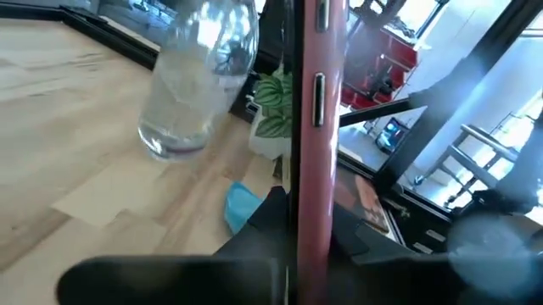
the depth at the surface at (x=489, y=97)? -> ~306.8 cm
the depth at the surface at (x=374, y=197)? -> ~51.7 cm
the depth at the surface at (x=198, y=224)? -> ~27.9 cm
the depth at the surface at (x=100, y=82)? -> ~41.6 cm
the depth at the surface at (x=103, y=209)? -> ~23.9 cm
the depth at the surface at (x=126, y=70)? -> ~49.5 cm
